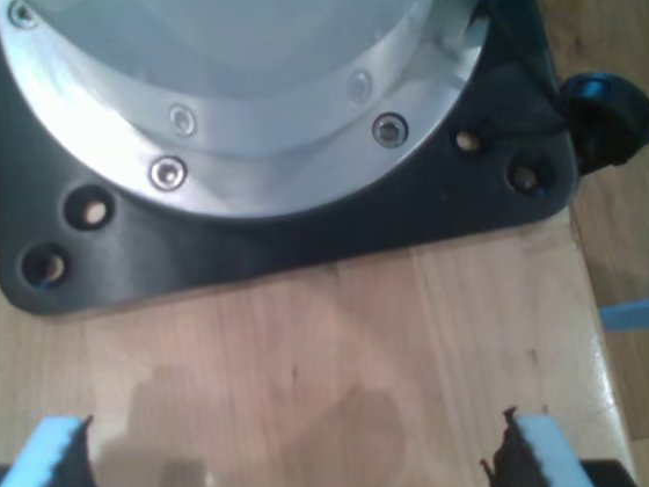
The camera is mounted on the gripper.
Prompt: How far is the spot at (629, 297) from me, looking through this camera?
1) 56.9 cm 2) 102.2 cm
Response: 2) 102.2 cm

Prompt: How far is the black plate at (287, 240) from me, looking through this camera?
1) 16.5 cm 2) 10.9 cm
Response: 1) 16.5 cm

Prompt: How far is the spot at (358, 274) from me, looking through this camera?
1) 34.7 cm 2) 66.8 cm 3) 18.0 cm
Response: 3) 18.0 cm

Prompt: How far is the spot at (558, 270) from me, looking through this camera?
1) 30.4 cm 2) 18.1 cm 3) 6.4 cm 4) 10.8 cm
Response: 2) 18.1 cm

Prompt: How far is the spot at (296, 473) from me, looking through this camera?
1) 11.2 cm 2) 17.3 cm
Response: 2) 17.3 cm

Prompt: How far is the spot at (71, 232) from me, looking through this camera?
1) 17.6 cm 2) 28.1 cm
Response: 1) 17.6 cm

